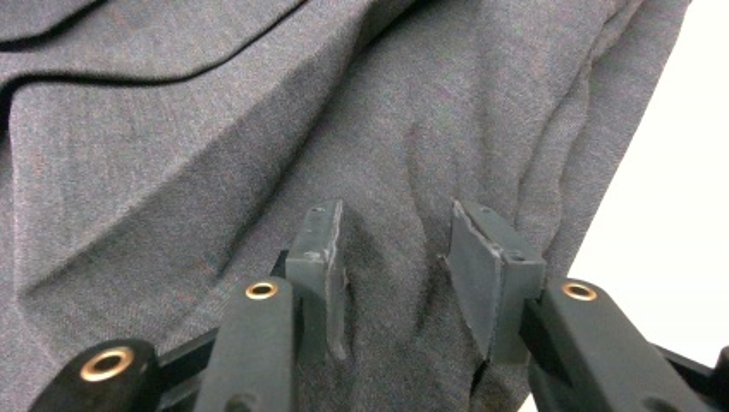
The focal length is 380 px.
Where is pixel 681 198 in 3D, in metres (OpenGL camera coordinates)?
(0.114, 0.003, -0.134)

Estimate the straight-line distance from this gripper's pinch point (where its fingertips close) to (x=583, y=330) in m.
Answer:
0.061

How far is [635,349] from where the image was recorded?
0.181 feet

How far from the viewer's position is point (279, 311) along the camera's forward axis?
0.208 feet

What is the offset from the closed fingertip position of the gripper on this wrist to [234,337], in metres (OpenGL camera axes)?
(-0.029, -0.014, 0.055)

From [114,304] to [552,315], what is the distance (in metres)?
0.101

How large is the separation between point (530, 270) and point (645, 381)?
24mm

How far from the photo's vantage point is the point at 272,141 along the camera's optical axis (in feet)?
0.358

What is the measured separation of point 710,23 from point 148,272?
0.729 ft

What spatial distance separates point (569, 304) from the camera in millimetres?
65

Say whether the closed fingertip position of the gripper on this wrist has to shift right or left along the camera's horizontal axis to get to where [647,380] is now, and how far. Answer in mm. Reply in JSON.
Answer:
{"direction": "right", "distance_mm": 29}

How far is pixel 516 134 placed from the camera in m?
0.112

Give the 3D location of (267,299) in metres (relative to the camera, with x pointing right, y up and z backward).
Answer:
(-0.017, -0.017, -0.066)

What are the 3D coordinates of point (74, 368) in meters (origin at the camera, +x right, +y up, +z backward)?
(-0.043, -0.024, -0.055)

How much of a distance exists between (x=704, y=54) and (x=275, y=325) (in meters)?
0.191

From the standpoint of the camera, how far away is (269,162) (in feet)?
0.355

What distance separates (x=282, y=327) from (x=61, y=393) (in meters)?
0.030

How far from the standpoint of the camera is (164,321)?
9.5cm

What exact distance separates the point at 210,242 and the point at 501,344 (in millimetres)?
75

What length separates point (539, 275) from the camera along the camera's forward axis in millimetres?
70

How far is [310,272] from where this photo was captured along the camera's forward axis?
72 mm
